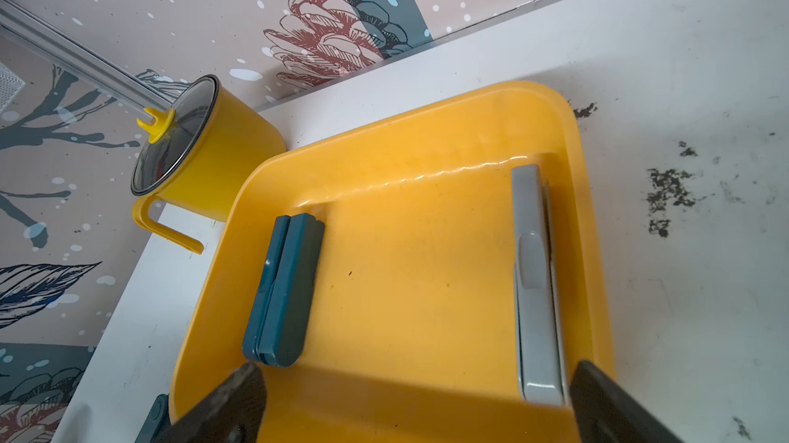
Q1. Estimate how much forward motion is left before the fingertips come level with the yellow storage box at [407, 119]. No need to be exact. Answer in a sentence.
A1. The along-axis distance from the fingertips to the yellow storage box at [407, 119] works out to 20 cm.

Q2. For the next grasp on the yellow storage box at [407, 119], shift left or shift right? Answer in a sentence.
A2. With respect to the fingers, the yellow storage box at [407, 119] is located on the left.

